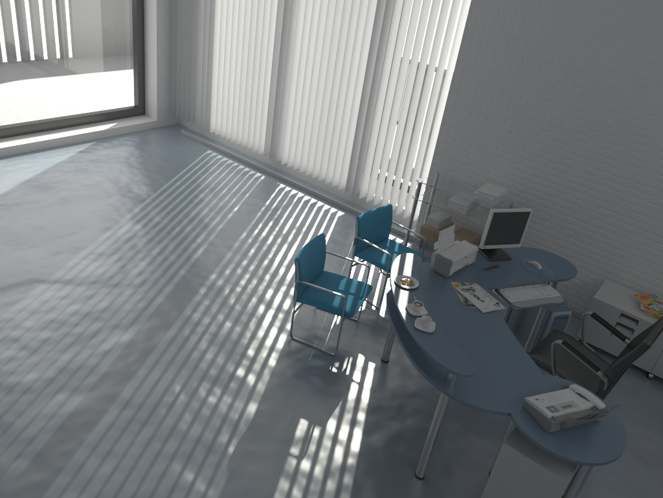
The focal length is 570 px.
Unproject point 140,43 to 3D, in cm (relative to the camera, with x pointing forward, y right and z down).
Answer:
(766, -254, -274)

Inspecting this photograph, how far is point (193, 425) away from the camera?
359 centimetres

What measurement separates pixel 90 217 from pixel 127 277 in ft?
3.81

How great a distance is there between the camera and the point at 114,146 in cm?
730

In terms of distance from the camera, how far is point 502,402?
3059 millimetres

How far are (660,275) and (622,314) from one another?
1.75 feet

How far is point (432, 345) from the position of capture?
10.4 ft

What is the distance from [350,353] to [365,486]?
3.94 ft

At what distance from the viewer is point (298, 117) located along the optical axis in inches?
270

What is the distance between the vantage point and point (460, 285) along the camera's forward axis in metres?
4.04

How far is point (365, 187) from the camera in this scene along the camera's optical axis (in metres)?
6.58

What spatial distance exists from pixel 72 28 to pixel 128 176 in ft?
6.62

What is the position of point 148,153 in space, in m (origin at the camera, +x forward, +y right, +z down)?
(7.26, -2.31, -1.21)

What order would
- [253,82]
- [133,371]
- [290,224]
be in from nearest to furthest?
[133,371] → [290,224] → [253,82]

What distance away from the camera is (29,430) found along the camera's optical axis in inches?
133

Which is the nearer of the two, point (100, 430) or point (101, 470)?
point (101, 470)

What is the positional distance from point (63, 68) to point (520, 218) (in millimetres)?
5790

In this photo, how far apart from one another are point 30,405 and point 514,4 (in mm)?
4745

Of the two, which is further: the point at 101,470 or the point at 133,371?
the point at 133,371

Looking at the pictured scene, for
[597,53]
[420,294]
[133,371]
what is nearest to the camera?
[420,294]

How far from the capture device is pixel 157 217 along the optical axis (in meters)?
5.84

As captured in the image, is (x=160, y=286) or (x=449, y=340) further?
(x=160, y=286)

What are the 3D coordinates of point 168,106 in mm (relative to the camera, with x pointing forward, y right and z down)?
(8121, -2312, -2010)
